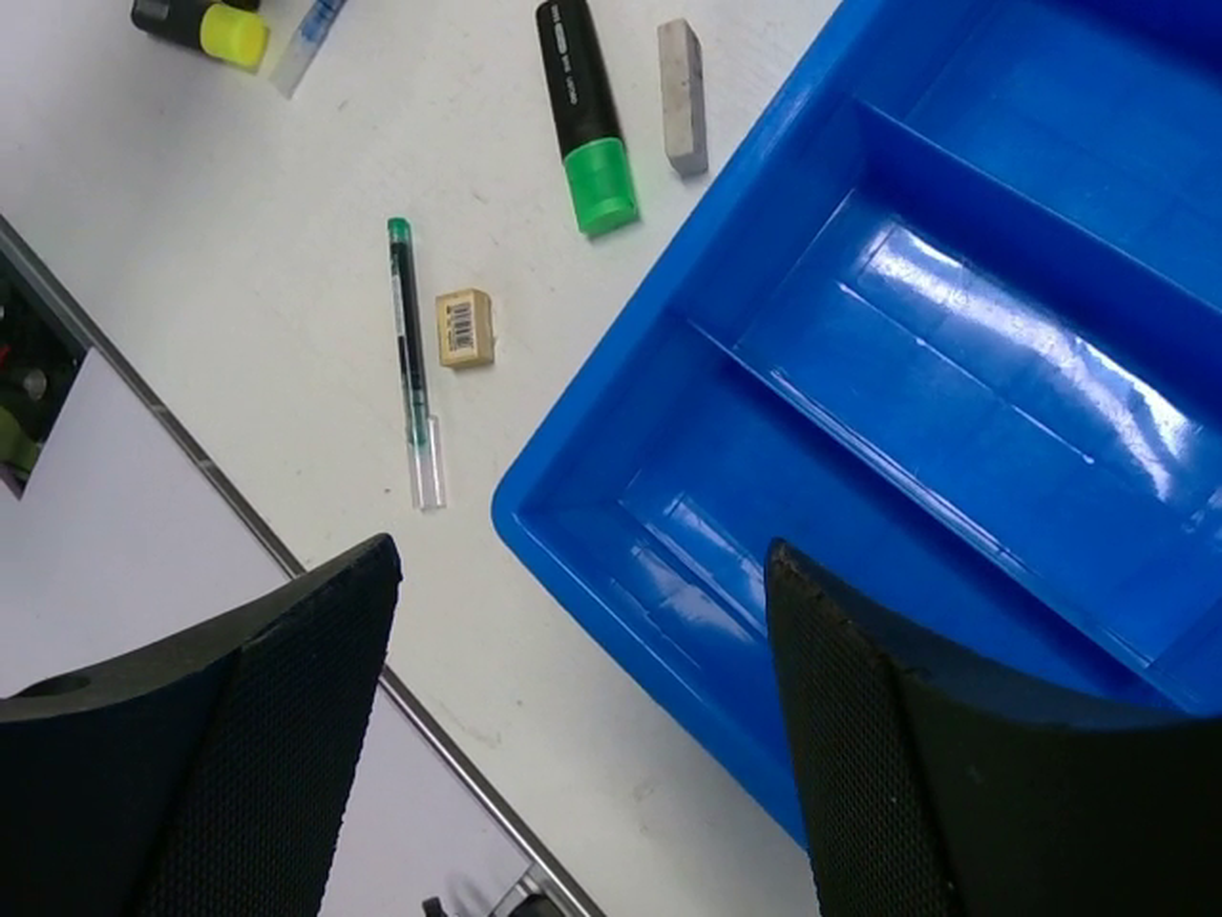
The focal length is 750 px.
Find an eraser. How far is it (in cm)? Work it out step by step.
Location: (464, 314)
Edges: (462, 291), (468, 366)
Apparent span = sqrt((468 - 462)^2 + (366 - 291)^2) = 75 px
Actual span ≈ 3.4 cm
Depth = focal length * actual span / apparent span = 750 * 3.4 / 75 = 34.0 cm
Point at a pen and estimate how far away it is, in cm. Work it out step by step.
Location: (422, 425)
Edges: (400, 217), (429, 508)
Apparent span = sqrt((429 - 400)^2 + (508 - 217)^2) = 292 px
Actual span ≈ 14.2 cm
Depth = focal length * actual span / apparent span = 750 * 14.2 / 292 = 36.5 cm
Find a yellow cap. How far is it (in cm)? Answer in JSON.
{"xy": [231, 33], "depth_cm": 39.6}
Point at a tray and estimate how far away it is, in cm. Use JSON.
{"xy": [919, 352], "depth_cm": 26.7}
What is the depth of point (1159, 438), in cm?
23.8
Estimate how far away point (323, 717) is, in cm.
11.0
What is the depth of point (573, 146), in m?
0.312
